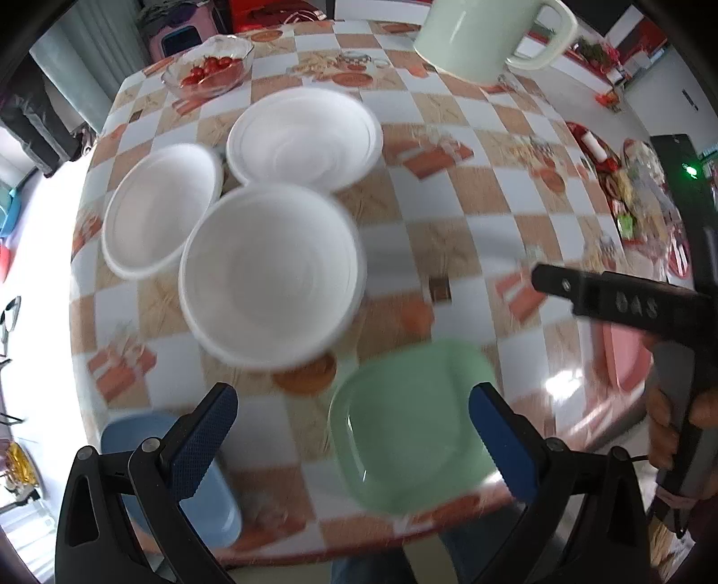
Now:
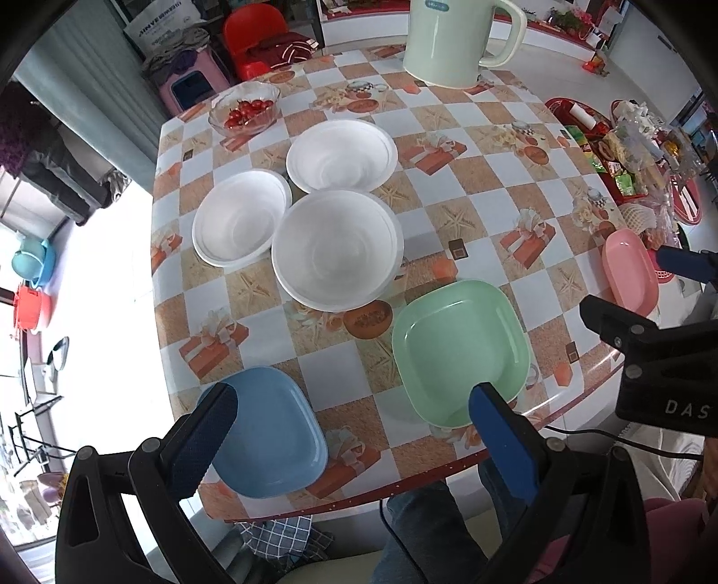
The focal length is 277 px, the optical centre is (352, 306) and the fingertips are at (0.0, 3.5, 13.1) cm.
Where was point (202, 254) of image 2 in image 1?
[107, 251]
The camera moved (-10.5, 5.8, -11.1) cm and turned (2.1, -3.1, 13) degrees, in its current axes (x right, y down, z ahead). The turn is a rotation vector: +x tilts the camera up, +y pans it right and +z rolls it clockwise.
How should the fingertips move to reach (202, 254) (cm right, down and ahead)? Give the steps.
In image 1: (107, 251)
Lens distortion: too large to triangulate
Estimated depth: about 26.8 cm
Right of the camera: about -16.6 cm
Down from the camera: about -5.7 cm
Offset = (right, down, depth) - fingertips = (-16.6, -5.7, 26.8) - (0.0, 3.5, 13.1) = (-16.6, -9.2, 13.7) cm
Between the fingers? no
